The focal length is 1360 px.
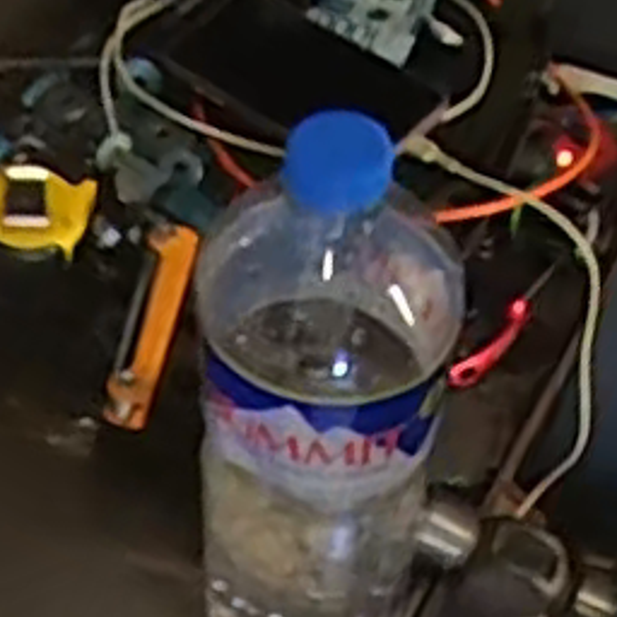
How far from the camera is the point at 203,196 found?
701mm

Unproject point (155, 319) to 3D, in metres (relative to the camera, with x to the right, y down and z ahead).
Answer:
(-0.072, 0.005, 0.637)

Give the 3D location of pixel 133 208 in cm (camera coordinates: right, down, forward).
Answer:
(-9.3, -5.3, 72.5)

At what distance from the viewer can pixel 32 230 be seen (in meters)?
0.677

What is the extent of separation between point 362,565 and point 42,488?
0.185m

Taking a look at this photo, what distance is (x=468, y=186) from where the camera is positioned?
0.717 meters

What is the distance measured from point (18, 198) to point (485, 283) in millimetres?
301

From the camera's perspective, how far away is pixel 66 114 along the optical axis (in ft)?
2.461

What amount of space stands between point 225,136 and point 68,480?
8.03 inches

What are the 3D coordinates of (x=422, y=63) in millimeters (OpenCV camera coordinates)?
(63, -135, 763)

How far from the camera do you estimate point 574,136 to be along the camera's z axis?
0.832 m

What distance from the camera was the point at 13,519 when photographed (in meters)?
0.668

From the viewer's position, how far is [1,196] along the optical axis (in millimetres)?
677

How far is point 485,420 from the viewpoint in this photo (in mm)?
698

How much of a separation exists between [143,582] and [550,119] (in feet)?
1.230

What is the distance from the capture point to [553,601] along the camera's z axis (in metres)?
0.621
